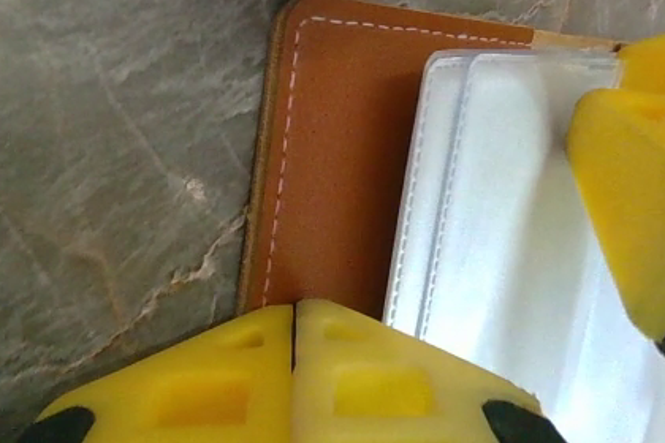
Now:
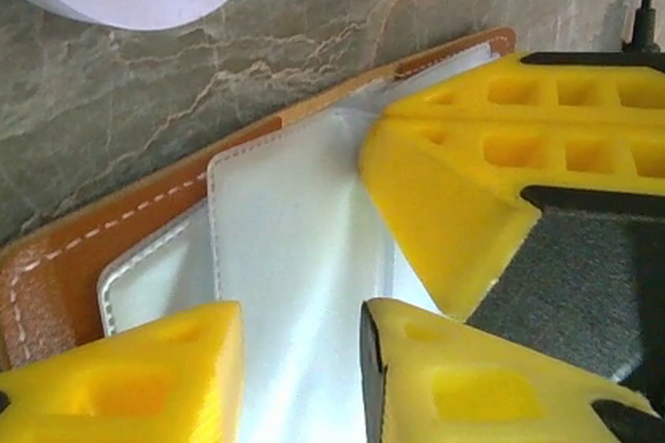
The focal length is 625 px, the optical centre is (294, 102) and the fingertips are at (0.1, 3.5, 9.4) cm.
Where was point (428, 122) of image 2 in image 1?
[646, 96]
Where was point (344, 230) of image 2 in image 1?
[533, 215]
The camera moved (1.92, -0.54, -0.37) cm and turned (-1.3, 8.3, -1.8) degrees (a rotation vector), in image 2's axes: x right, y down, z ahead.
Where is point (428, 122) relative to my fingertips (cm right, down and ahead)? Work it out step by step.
Match in image 1: (646, 96)
Lens distortion: small
With the camera's turn undone = (646, 96) rotated by (1.3, -8.3, 1.8) degrees = (535, 92)
Shift in x = 535 - 428 = 107 px
Pixels from centre = 535 - 294 = 241 px
Depth = (focal length × move right - pixels from centre × move ahead) / shift = (625 × 1.92 - 241 × (-0.37)) / 107 = (1200 - (-89.17)) / 107 = 1289.17 / 107 = 12.0 cm
Right of the camera = (x - centre x) × depth / focal length = (428 - 294) × 12.0 / 625 = 2.6 cm
Down from the camera = (y - centre y) × depth / focal length = (122 - 102) × 12.0 / 625 = 0.4 cm
Offset = (right, down, depth) - fingertips = (2.6, 0.4, 12.0) - (0.1, 3.5, 9.4) = (2.5, -3.1, 2.6) cm
Would the fingertips close on that exact spot? no
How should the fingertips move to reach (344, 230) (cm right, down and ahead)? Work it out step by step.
Match in image 1: (533, 215)
Lens distortion: small
With the camera's turn undone = (533, 215) rotated by (1.3, -8.3, 1.8) degrees = (430, 202)
Shift in x = 430 - 344 = 86 px
Pixels from centre = 430 - 294 = 136 px
Depth = (focal length × move right - pixels from centre × move ahead) / shift = (625 × 1.92 - 136 × (-0.37)) / 86 = (1200 - (-50.32)) / 86 = 1250.32 / 86 = 14.5 cm
Right of the camera = (x - centre x) × depth / focal length = (344 - 294) × 14.5 / 625 = 1.2 cm
Down from the camera = (y - centre y) × depth / focal length = (230 - 102) × 14.5 / 625 = 3.0 cm
Offset = (right, down, depth) - fingertips = (1.2, 3.0, 14.5) - (0.1, 3.5, 9.4) = (1.1, -0.5, 5.1) cm
Would the fingertips close on that exact spot? no
